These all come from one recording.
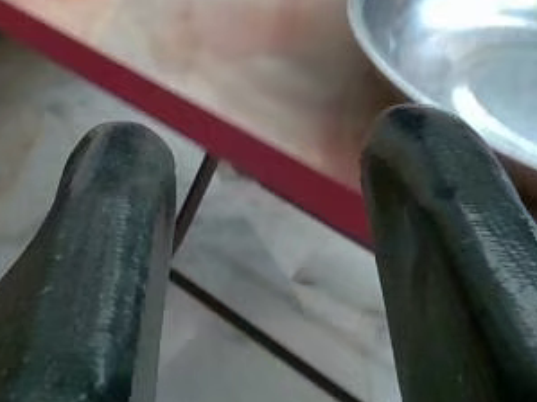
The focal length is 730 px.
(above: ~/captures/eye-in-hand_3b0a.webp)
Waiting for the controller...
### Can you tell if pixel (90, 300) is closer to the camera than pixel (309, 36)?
yes

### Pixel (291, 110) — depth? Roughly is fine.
11 in

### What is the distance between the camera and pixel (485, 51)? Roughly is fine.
13 in

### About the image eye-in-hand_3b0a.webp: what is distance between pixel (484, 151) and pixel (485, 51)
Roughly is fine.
10 in

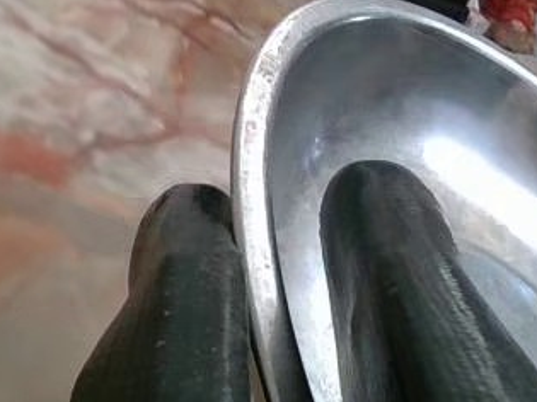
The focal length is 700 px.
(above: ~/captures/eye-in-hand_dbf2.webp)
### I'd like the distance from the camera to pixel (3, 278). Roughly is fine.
10 in

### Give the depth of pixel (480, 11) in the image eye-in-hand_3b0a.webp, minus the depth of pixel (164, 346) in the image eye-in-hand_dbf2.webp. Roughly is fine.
11 in

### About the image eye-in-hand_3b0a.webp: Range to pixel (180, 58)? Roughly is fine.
12 in

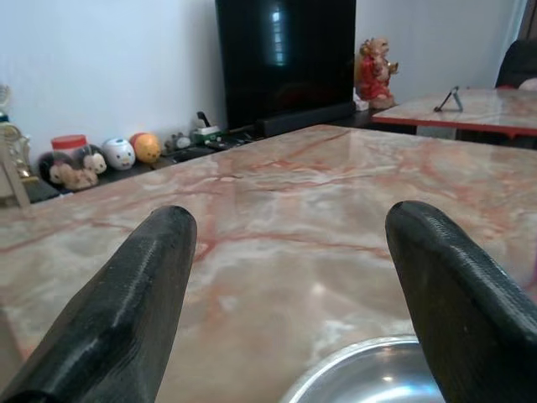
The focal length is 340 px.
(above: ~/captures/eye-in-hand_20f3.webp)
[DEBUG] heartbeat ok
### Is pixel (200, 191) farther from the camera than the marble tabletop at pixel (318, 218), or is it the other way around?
pixel (200, 191)

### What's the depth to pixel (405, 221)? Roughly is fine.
4 in

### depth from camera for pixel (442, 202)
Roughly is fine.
19 in

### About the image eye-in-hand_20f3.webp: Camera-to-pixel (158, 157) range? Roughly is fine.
50 in

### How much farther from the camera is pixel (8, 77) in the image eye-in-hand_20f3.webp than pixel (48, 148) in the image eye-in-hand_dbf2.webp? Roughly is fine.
26 in

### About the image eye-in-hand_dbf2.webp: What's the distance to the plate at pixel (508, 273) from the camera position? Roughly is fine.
8 in

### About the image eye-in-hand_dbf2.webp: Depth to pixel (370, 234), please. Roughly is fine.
3 in

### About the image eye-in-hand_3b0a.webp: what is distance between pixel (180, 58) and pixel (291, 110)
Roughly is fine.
2 in

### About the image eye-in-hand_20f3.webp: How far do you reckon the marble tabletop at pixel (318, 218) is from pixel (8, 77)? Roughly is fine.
43 in

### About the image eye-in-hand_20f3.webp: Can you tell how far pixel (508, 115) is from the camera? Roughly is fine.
41 in

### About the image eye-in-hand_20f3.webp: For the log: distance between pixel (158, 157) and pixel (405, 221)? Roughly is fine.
50 in

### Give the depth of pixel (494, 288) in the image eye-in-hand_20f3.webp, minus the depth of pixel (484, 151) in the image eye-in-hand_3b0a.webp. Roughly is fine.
-1 in

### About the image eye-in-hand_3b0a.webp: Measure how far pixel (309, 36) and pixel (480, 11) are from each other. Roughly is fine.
3 in

